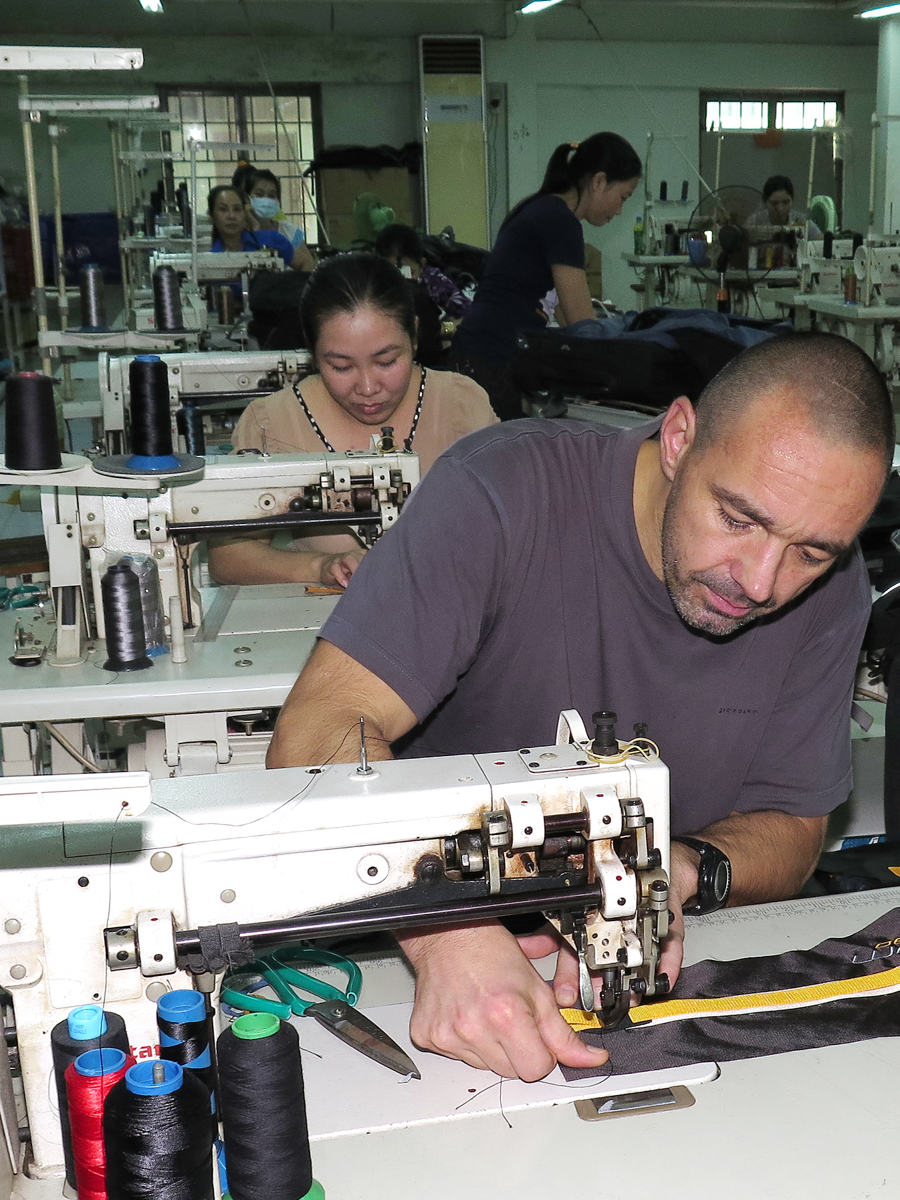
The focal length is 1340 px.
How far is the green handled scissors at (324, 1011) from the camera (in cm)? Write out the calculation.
Edges: (220, 994), (420, 1074)
Physical span across the view ~ 22.8 cm
Span in pixels = sqrt((420 - 220)**2 + (1074 - 994)**2) = 215 px
Depth = focal length * physical span / span in pixels = 1340 * 22.8 / 215 = 142.1 cm
